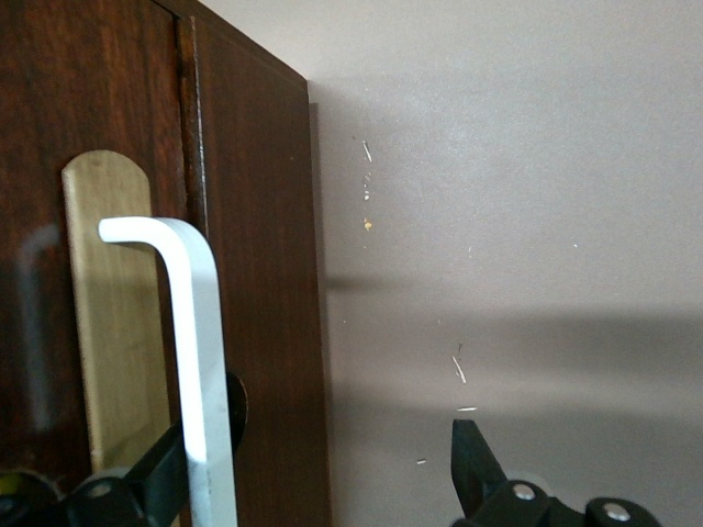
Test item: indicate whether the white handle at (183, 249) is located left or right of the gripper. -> left
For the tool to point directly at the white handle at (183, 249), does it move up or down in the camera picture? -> up
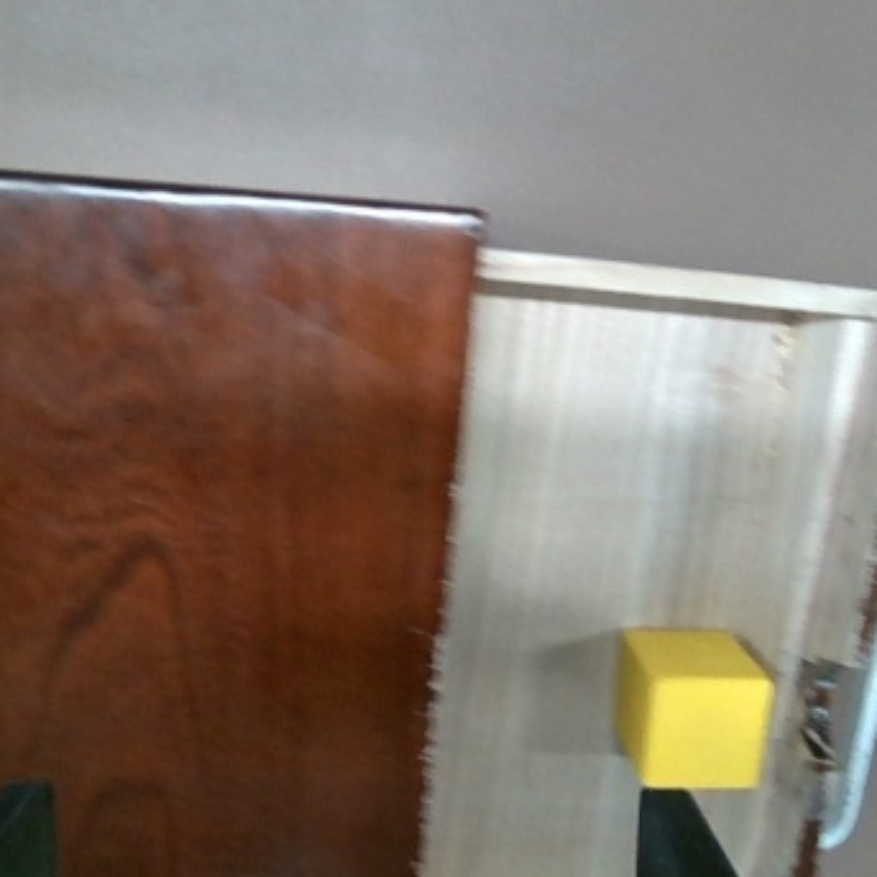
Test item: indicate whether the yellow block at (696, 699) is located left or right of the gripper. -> right
